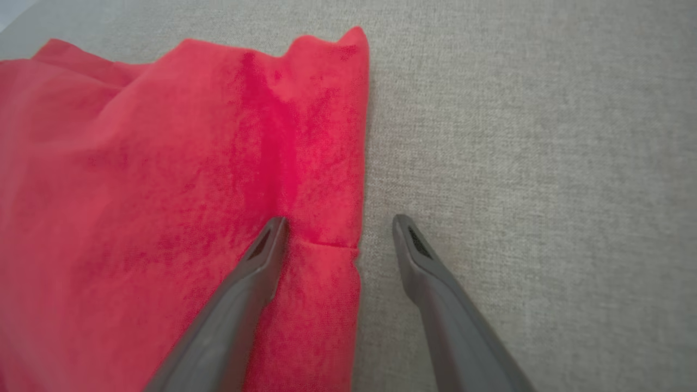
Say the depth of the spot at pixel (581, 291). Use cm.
About 8.2 centimetres from the camera.

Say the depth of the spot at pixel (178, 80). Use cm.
About 10.1 centimetres from the camera.

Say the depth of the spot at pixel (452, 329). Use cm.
About 6.4 centimetres from the camera.

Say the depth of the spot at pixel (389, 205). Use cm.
About 10.3 centimetres from the camera.

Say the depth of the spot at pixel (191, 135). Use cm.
About 9.8 centimetres from the camera.

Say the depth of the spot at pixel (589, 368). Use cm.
About 7.6 centimetres from the camera.

